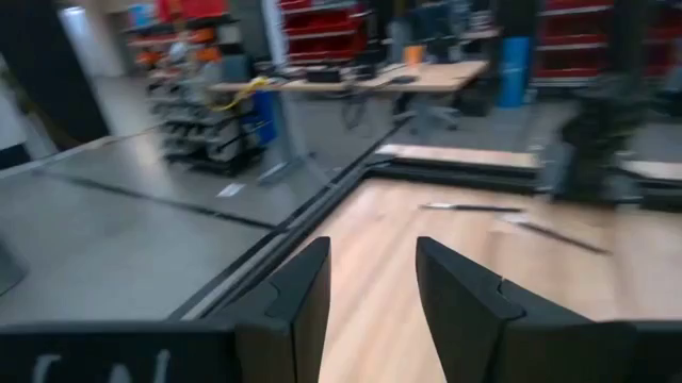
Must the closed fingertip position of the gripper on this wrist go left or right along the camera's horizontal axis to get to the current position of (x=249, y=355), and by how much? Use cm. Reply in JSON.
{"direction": "left", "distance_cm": 2.1}

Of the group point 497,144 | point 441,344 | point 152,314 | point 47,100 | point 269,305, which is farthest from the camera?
point 47,100

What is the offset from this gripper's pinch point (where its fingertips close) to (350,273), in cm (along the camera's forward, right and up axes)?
(33.3, -0.2, -8.3)

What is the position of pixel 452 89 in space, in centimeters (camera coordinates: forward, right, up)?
(166.1, 52.4, 50.6)

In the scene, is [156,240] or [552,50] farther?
[552,50]

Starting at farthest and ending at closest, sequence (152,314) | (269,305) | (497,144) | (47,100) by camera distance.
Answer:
1. (47,100)
2. (497,144)
3. (152,314)
4. (269,305)

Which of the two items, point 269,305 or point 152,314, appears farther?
point 152,314

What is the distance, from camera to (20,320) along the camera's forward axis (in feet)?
5.531

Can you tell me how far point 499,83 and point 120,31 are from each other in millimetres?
4498

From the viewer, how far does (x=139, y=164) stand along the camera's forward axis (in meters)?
3.499

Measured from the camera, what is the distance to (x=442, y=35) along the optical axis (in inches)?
90.68

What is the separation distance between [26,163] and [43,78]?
2.943ft

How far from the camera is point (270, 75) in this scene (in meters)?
2.353

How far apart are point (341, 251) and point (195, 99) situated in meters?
2.565

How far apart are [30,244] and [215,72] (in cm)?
172.5

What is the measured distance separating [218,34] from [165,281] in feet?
5.796

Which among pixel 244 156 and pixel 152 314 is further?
pixel 244 156

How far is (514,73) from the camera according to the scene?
3.327 metres

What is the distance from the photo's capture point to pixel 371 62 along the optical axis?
6.485 feet

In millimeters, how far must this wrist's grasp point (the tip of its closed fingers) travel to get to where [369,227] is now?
425

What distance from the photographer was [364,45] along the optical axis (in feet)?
13.923

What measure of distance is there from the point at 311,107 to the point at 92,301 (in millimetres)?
3343

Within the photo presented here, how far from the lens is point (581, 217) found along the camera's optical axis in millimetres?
489

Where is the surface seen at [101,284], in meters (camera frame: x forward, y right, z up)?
(1.863, -1.319, -0.491)

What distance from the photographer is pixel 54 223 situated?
8.342ft

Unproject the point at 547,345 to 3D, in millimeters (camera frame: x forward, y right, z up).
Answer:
(49, 29, -21)

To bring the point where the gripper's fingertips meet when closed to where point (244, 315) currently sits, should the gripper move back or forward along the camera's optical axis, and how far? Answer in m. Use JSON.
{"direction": "back", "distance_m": 0.050}
